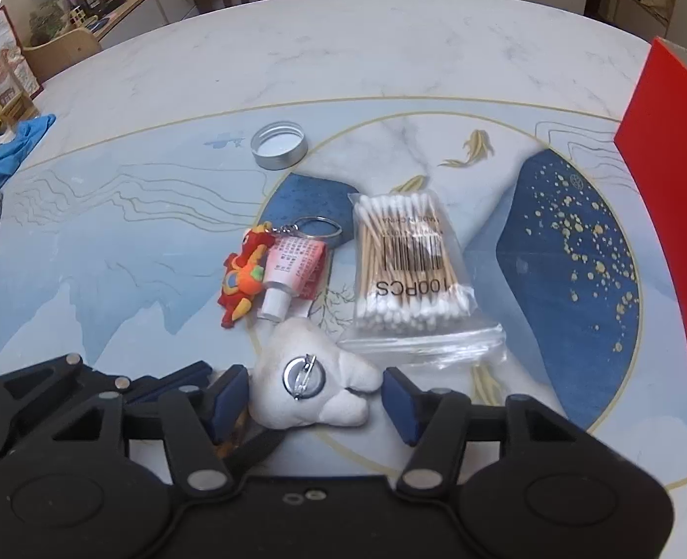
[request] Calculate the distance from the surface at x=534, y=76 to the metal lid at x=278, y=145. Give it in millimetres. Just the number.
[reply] 254
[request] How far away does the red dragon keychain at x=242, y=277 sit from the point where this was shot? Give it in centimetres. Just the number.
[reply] 18.0
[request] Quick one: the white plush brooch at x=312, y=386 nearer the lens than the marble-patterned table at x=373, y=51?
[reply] yes
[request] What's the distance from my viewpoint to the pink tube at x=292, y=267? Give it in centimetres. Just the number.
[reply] 17.8
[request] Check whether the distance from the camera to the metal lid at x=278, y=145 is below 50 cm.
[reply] yes
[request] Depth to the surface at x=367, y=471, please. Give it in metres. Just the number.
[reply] 0.154
